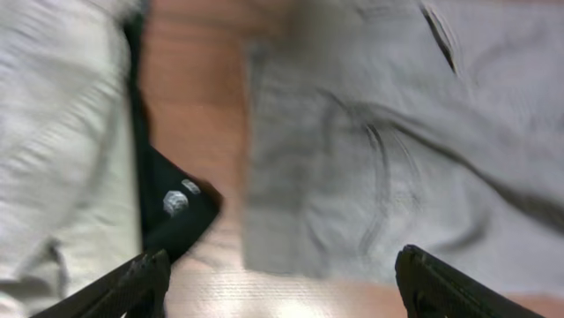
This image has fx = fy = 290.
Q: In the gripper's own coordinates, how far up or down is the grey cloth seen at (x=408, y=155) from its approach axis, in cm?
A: Down by 2.8 cm
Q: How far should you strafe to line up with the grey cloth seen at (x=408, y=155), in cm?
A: Right by 10.2 cm
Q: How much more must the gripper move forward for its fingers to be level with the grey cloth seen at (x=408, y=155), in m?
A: 0.142 m
